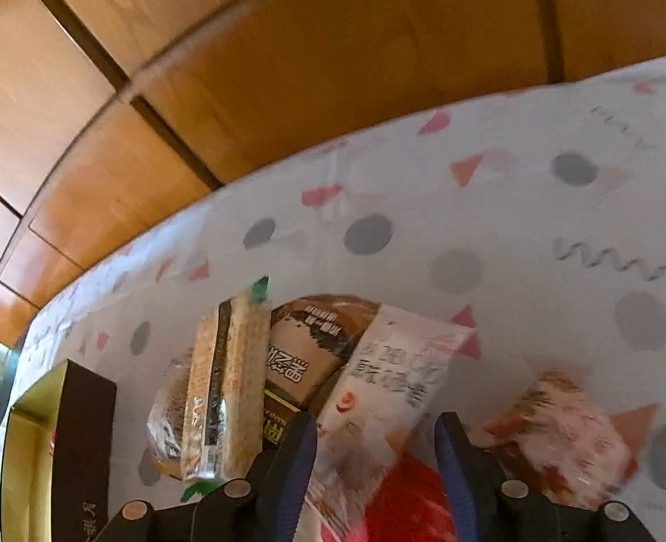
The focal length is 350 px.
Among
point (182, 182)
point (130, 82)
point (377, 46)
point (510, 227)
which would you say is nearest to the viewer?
point (510, 227)

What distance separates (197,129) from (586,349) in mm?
376

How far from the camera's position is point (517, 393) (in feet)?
0.41

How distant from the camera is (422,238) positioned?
0.636 ft

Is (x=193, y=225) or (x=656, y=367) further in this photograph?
(x=193, y=225)

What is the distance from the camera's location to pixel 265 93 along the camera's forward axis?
0.30 metres

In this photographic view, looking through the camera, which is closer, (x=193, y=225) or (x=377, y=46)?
(x=377, y=46)

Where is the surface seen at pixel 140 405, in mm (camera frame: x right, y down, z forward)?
(-151, 95, 227)

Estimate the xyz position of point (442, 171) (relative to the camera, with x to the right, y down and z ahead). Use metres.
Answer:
(0.070, -0.067, 0.219)

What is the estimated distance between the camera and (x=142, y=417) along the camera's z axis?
0.22m

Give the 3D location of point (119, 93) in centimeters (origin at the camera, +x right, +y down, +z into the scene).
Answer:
(-22.8, -19.6, 29.0)

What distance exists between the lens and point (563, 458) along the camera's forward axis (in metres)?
0.08

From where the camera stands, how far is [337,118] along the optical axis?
31.5cm

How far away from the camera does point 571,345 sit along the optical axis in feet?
0.40

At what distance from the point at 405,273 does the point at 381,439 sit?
9.6cm

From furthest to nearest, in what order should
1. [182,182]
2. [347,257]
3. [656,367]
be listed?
[182,182]
[347,257]
[656,367]

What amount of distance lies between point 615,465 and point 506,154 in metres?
0.19

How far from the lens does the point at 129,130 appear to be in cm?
32.8

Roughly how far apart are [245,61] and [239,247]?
171 mm

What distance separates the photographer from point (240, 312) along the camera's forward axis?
158 millimetres

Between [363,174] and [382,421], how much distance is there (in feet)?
0.61

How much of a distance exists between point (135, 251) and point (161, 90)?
199mm
